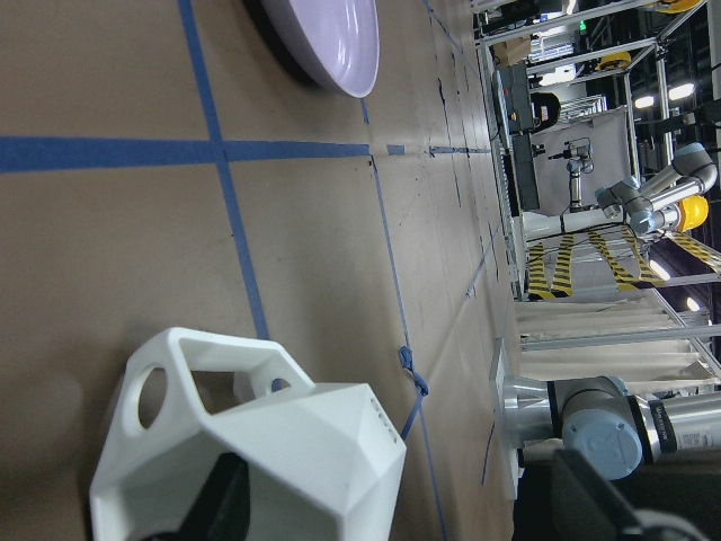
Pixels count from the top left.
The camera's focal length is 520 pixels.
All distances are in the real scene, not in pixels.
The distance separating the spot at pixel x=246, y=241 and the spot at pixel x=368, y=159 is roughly 8.8 in.
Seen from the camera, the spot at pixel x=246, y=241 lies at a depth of 9.7 in.
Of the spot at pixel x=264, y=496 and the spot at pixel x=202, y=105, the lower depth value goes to the spot at pixel x=264, y=496.
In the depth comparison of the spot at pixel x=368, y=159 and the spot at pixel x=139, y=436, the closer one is the spot at pixel x=139, y=436.
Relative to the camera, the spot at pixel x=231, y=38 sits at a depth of 10.1 in.
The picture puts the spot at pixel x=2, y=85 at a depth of 5.5 in.
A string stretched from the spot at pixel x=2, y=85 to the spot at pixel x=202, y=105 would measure 3.7 in.
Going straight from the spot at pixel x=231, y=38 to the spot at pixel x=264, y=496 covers 8.4 in.
